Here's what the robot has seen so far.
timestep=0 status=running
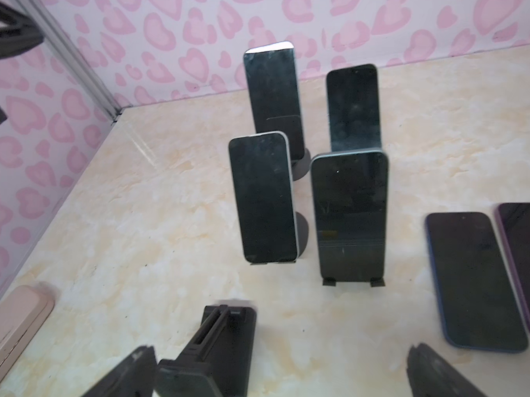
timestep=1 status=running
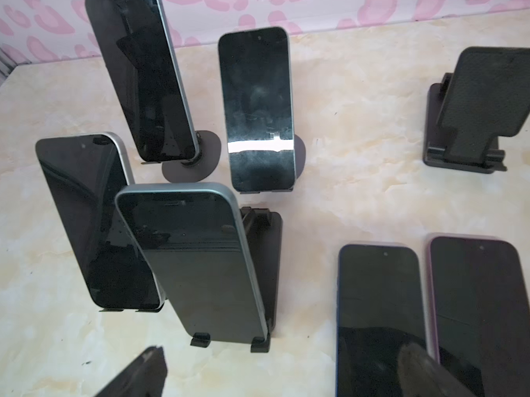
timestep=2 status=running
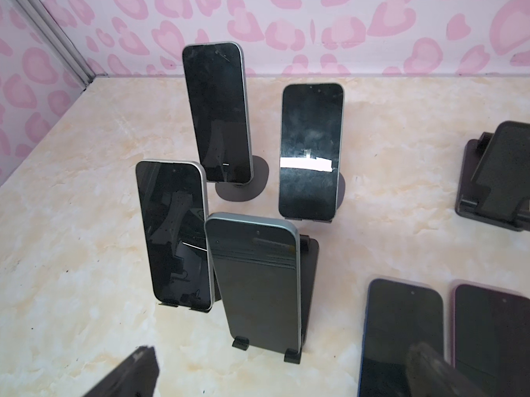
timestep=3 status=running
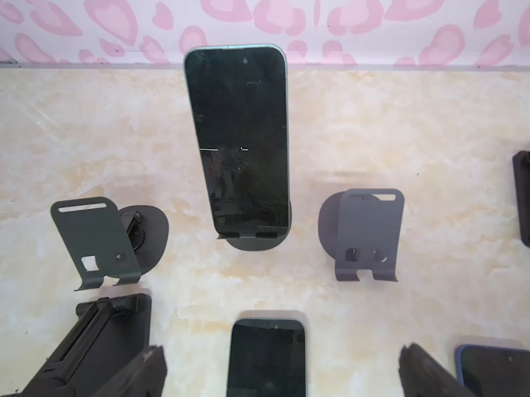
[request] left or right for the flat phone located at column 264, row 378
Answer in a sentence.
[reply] Relative to my fingers, the flat phone located at column 264, row 378 is on my left.
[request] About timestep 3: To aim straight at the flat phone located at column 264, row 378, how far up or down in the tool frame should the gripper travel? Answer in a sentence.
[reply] Looking through the wrist camera, the vertical separation between the gripper's forward line and the flat phone located at column 264, row 378 is 0.143 m down.
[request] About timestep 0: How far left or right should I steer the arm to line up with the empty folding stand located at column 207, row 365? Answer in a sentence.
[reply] To be in line with the empty folding stand located at column 207, row 365, the fingertips should slide 0.063 m to the left.
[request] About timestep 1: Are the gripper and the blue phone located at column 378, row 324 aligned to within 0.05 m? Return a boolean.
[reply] False
